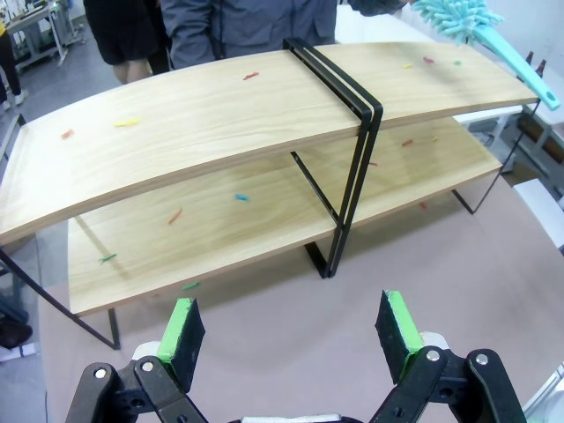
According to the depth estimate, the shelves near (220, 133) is 296 mm from the camera.
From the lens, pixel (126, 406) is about 85 mm away.
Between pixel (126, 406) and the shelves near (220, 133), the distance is 255 mm.
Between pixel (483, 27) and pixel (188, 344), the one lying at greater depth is pixel (483, 27).
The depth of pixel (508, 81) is 422 mm.
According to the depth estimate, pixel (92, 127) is 308 mm from the camera.
